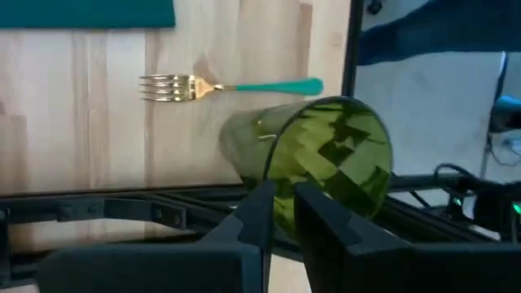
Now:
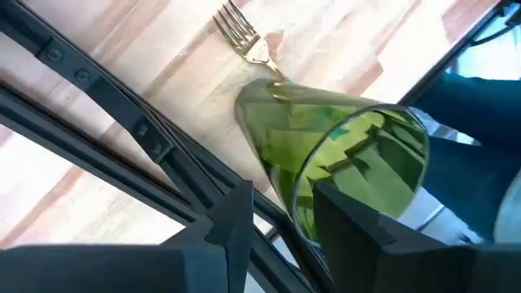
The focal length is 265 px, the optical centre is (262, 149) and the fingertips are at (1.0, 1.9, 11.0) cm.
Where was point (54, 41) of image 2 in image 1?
[60, 203]
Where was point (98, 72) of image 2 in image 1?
[102, 198]
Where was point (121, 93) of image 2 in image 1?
[126, 199]
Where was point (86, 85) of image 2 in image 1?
[101, 213]
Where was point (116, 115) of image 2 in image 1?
[136, 217]
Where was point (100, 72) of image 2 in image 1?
[103, 197]
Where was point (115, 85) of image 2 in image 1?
[118, 198]
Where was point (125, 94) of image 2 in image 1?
[129, 197]
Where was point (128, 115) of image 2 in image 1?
[142, 211]
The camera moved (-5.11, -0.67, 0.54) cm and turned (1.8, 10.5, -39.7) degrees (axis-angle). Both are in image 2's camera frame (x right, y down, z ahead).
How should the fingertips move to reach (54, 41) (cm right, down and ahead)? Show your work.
Same point in image 1: (60, 203)
Lens distortion: small
Corrected for the turn = (60, 203) rotated by (-1.8, -10.5, 39.7) degrees = (-15, 36)
Disparity in x = -15 - 54 = -69 px
Pixels from centre = -15 - 262 = -277 px
Depth = (focal length * move right - pixels from centre * move ahead) / disparity = (265 * (-5.11) - (-277) * 0.54) / (-69) = (-1354.15 - (-149.58)) / (-69) = -1204.57 / (-69) = 17.5 cm
Right of the camera ~ -14.0 cm
Down from the camera ~ -7.2 cm
From the fingertips = (right, down, depth) - fingertips = (-14.0, -7.2, 17.5) - (1.0, 1.9, 11.0) = (-15.0, -9.1, 6.5) cm
Would closing now pinch that exact spot? no
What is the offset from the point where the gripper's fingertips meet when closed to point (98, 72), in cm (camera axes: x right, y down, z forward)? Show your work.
Same point in image 1: (102, 198)
Lens distortion: small
Corrected for the turn = (102, 198) rotated by (-1.8, -10.5, 39.7) degrees = (34, 65)
Disparity in x = 34 - 98 = -64 px
Pixels from centre = 34 - 262 = -228 px
Depth = (focal length * move right - pixels from centre * move ahead) / disparity = (265 * (-5.11) - (-228) * 0.54) / (-64) = (-1354.15 - (-123.12)) / (-64) = -1231.03 / (-64) = 19.2 cm
Right of the camera = (x - centre x) * depth / focal length = (98 - 262) * 19.2 / 265 = -11.9 cm
Down from the camera = (y - centre y) * depth / focal length = (72 - 149) * 19.2 / 265 = -5.6 cm
From the fingertips = (right, down, depth) - fingertips = (-11.9, -5.6, 19.2) - (1.0, 1.9, 11.0) = (-12.9, -7.5, 8.2) cm
Would closing now pinch that exact spot? no
